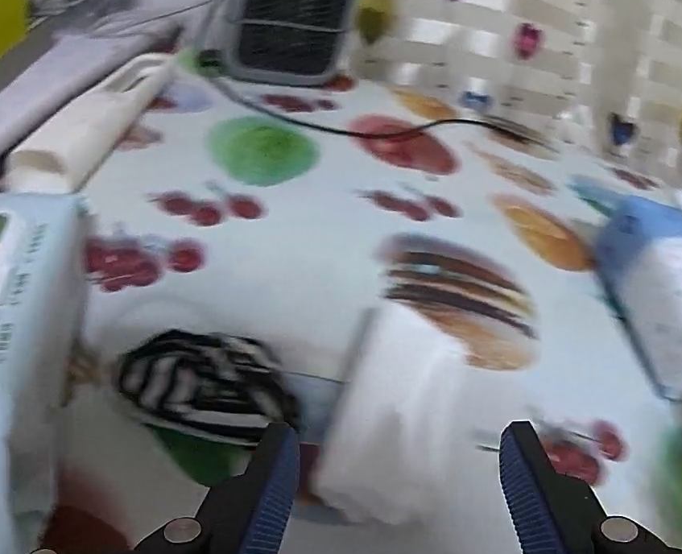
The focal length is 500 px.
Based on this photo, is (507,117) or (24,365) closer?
(24,365)

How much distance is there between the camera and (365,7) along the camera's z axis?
0.545 meters

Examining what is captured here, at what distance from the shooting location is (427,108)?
0.481m

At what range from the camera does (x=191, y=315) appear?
228 millimetres

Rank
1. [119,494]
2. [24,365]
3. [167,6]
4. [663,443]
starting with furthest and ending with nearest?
[167,6] → [663,443] → [119,494] → [24,365]

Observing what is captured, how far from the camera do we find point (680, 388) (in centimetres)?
23.6

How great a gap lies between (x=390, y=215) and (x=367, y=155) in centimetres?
7.8

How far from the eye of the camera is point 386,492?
6.41 inches

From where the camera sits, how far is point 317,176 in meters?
0.337

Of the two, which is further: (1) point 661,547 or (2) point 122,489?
(2) point 122,489

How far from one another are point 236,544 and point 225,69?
0.440 m

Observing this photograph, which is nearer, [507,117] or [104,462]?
[104,462]

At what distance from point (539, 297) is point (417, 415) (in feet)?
0.470

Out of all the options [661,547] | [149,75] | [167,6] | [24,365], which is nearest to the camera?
[661,547]

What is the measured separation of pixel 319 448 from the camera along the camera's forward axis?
19.1cm

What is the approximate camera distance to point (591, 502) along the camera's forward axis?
0.077m

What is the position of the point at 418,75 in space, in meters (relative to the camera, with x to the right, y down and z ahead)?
(0.091, -0.253, 0.580)

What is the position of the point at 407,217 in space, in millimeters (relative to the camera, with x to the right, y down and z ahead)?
(43, -39, 322)

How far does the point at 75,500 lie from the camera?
15.2 cm

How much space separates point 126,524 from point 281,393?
0.078 m

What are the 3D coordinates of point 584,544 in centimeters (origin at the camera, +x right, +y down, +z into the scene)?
(4.0, 4.5, 6.7)

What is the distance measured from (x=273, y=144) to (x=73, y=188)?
152 mm

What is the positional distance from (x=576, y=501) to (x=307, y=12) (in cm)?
43.0
